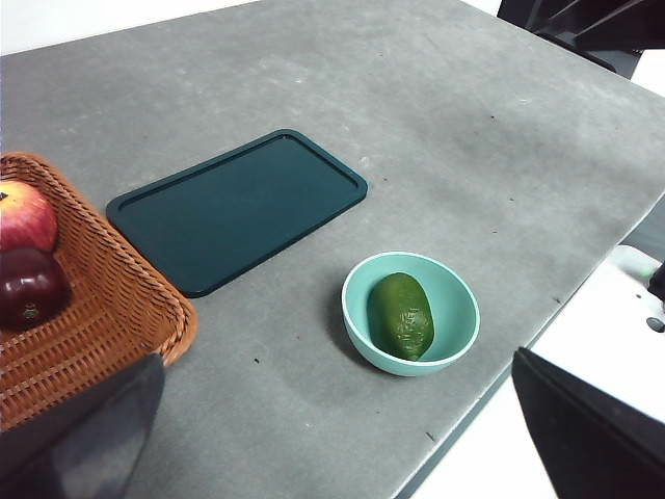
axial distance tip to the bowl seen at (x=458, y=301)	29 cm
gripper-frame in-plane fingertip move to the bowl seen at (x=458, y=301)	right by 11 cm, down by 13 cm
